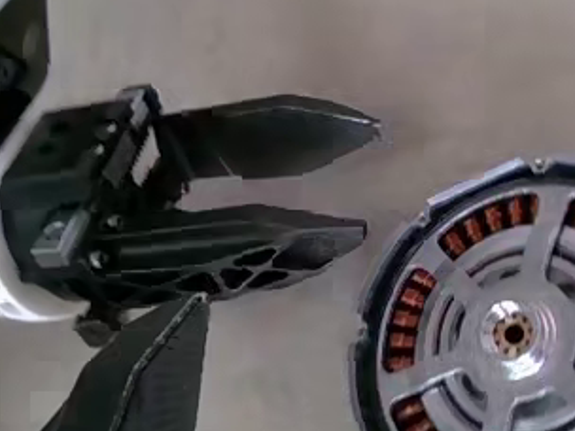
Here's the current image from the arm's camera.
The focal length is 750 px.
camera-to-spoked rotor at <524, 333> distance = 6.2 inches
sensor-to-spot at pixel <52, 178> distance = 8.2 inches
distance from camera to the spot at pixel <243, 261> = 7.6 inches
straight-line distance the spoked rotor at <524, 333> to the spot at pixel <451, 206> = 1.4 inches
farther target (the spot at pixel <110, 350>, the spot at pixel <286, 399>) = the spot at pixel <286, 399>
more remote of the spot at pixel <451, 206> and the spot at pixel <244, 159> = the spot at pixel <244, 159>
the spot at pixel <286, 399> distance from the spot at pixel <52, 178> = 3.6 inches
